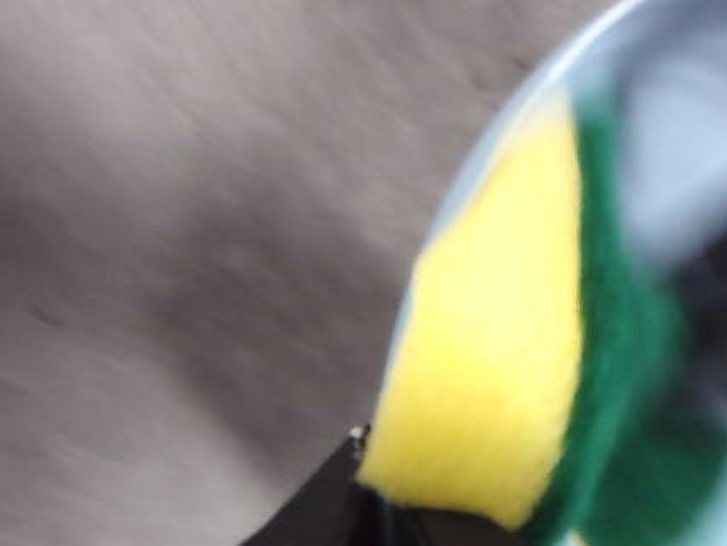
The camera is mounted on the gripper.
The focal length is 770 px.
> depth from camera for pixel (704, 306)
(A) 6.5 inches
(B) 27.0 inches
(C) 13.2 inches
A
> depth from camera for pixel (199, 14)
(A) 5.6 inches
(B) 11.7 inches
B
> depth from camera for pixel (409, 350)
(A) 23.2 inches
(B) 4.0 inches
(C) 12.9 inches
(D) 7.2 inches
B
> depth from camera for pixel (551, 194)
(A) 2.1 inches
(B) 4.3 inches
B
